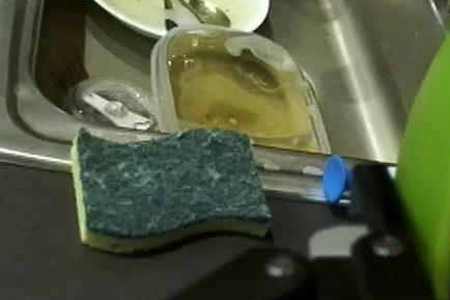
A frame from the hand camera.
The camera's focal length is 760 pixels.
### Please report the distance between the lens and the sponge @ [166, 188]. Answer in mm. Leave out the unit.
430

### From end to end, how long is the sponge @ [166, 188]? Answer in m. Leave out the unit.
0.108

